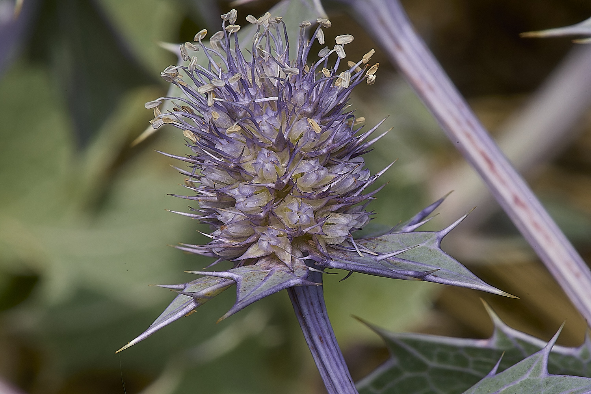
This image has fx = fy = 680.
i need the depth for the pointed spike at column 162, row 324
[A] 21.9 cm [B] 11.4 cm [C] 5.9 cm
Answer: C
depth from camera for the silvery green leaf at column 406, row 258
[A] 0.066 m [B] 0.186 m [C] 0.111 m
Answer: A
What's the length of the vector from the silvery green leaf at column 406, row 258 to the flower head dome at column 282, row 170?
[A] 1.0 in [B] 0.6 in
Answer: B
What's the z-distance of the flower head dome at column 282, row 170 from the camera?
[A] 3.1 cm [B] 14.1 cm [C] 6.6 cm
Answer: C
